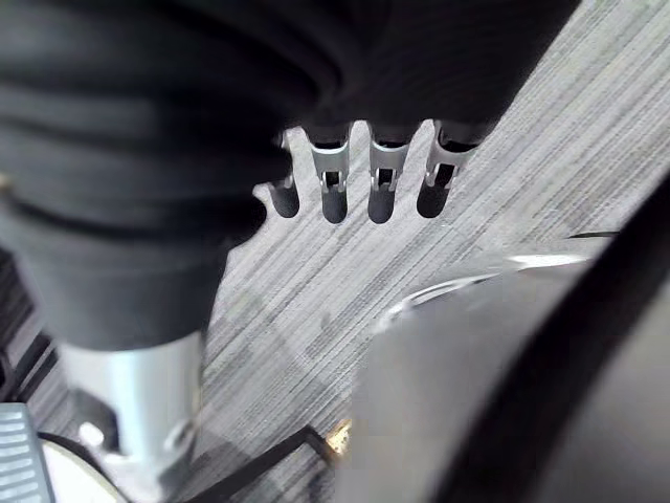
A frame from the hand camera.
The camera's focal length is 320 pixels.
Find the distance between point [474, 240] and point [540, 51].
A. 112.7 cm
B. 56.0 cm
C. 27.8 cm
B

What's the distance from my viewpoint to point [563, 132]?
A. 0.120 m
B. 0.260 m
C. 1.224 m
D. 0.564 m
D

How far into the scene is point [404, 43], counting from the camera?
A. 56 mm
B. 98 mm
A

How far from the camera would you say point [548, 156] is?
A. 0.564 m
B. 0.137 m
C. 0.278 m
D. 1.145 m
A

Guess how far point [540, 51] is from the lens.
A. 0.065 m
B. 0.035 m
A

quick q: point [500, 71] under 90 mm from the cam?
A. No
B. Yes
B

